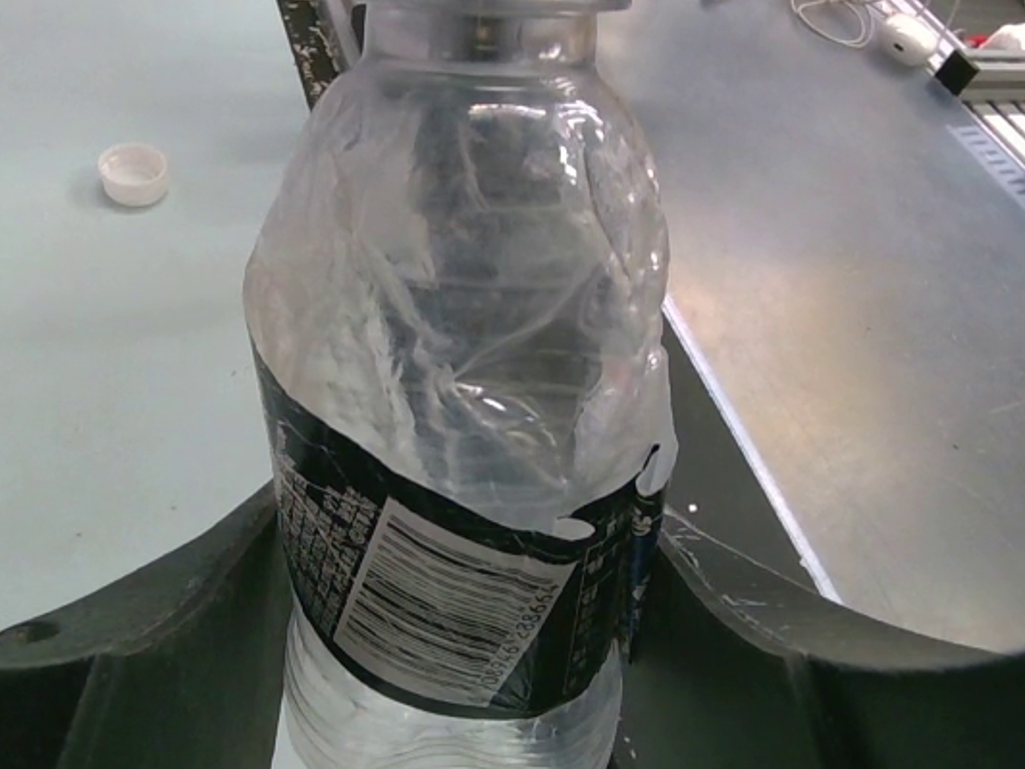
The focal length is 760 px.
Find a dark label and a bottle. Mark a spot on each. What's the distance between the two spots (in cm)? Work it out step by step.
Dark label: pixel (467, 617), depth ≈ 9.6 cm
Bottle: pixel (453, 295), depth ≈ 8.2 cm
Offset in the image plane ≈ 3.9 cm
Depth offset = 9.6 - 8.2 = 1.4 cm
Straight-line distance = √(offset in the image plane² + depth offset²) = √(3.9² + 1.4²) = 4.1 cm
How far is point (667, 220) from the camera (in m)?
0.446
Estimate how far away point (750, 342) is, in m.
0.404
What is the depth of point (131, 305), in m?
0.333
